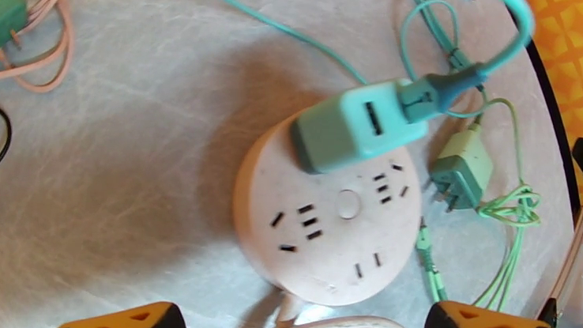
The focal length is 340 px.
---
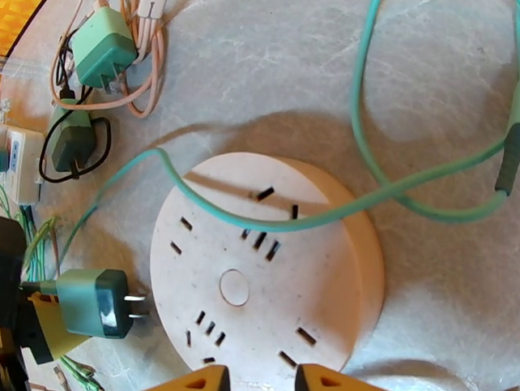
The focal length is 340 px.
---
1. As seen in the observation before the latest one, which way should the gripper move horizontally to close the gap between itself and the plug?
Right.
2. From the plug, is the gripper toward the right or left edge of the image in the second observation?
Right.
